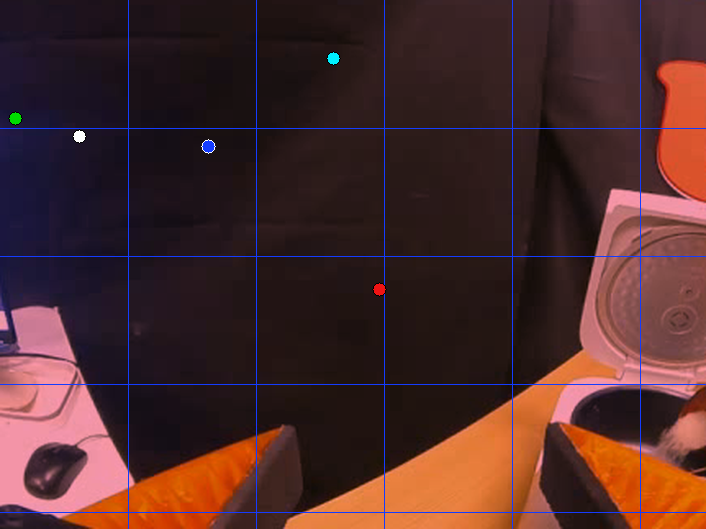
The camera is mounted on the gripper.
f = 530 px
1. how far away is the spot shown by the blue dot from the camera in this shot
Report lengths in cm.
70.4 cm.
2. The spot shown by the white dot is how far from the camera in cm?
61.0 cm.
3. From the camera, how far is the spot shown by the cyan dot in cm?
73.9 cm.
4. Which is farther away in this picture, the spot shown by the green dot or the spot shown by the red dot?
The spot shown by the red dot.
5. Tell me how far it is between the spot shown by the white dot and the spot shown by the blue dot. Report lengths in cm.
18.9 cm.
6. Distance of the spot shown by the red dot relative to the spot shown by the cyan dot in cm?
45.1 cm.
